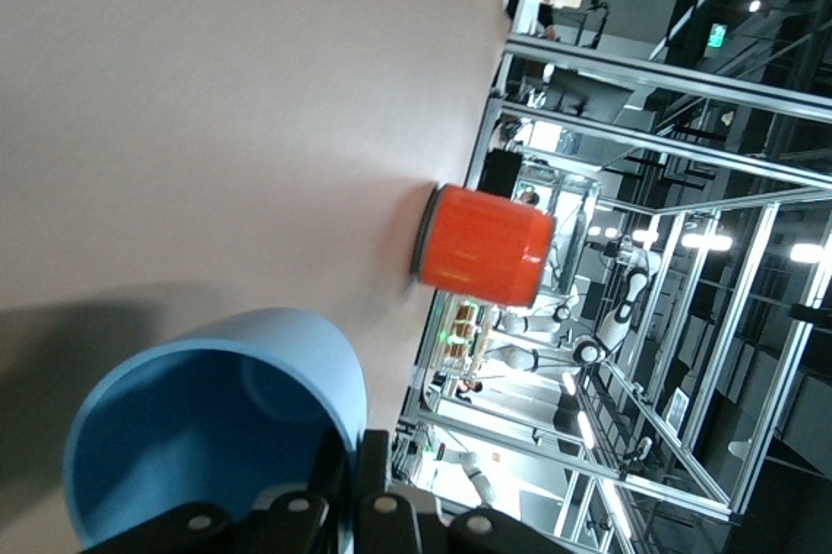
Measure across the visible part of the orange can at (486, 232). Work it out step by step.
Actual span: about 16.4 cm
Edge pixels: (469, 294), (496, 197)
Span in pixels = sqrt((496 - 469)^2 + (294 - 197)^2) = 101 px
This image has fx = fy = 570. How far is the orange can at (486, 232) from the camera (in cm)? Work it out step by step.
Distance from the camera = focal length * actual span / span in pixels = 570 * 16.4 / 101 = 92.6 cm
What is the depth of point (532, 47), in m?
1.39
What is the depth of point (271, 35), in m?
0.27
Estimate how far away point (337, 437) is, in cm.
15.3
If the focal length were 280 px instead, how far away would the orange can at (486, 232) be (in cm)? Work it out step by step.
Distance from the camera = focal length * actual span / span in pixels = 280 * 16.4 / 101 = 45.5 cm
